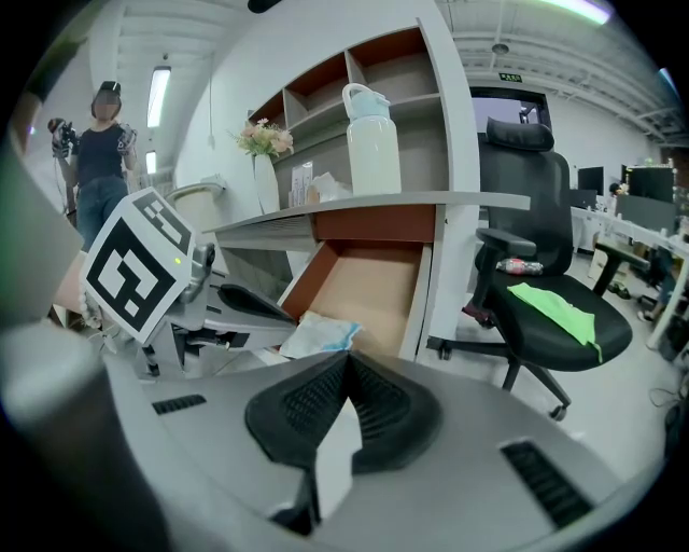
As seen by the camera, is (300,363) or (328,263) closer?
(300,363)

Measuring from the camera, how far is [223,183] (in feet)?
3.624

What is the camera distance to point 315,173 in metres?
0.668

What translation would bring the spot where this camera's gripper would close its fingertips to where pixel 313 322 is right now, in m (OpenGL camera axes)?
(-0.040, -0.013, -0.099)

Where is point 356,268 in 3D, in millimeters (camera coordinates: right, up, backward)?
(15, 7, -301)

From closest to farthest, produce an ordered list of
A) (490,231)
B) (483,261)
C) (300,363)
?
(300,363) → (490,231) → (483,261)

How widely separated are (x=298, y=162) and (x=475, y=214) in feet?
2.581

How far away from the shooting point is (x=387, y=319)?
0.724 ft

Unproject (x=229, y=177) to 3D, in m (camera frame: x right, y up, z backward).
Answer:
(-1.012, 0.808, -1.073)

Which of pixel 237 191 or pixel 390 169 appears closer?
pixel 390 169

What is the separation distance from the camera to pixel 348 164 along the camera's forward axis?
22.81 inches

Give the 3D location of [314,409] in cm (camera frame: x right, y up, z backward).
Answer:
(-1.7, -6.6, -6.4)

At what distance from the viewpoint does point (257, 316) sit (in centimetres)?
14.0

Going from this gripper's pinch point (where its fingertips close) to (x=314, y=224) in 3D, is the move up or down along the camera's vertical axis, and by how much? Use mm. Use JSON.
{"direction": "up", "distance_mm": 140}

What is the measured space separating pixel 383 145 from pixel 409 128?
39.0 centimetres

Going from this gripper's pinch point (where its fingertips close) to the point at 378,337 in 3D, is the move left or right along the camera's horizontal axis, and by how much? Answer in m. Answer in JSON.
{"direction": "right", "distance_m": 0.047}

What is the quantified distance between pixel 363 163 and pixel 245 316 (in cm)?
25.6

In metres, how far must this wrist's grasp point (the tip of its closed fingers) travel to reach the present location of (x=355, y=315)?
0.137

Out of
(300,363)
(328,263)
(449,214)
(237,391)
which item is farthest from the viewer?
(449,214)

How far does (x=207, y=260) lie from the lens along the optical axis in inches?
4.66

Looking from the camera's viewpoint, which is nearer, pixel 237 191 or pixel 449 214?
pixel 449 214

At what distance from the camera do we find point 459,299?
574mm

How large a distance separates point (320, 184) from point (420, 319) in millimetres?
516

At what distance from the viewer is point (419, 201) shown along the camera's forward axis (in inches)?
5.53

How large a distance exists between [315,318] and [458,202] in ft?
0.689

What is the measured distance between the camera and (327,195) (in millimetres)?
516

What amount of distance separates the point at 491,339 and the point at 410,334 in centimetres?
92.2
